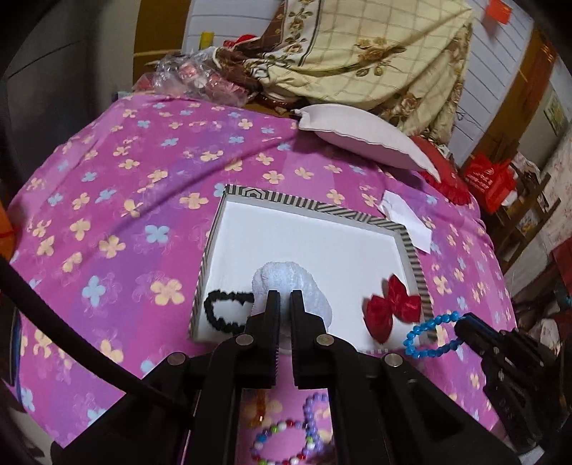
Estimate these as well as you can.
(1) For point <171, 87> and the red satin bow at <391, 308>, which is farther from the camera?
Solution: point <171, 87>
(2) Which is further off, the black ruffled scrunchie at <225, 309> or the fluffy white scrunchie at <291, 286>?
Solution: black ruffled scrunchie
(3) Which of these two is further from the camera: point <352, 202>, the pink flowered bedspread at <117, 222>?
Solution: point <352, 202>
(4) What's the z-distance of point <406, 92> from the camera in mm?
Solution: 684
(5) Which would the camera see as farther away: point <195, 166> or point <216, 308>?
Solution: point <195, 166>
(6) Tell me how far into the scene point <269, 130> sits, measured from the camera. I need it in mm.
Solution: 533
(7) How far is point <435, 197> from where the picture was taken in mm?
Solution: 559
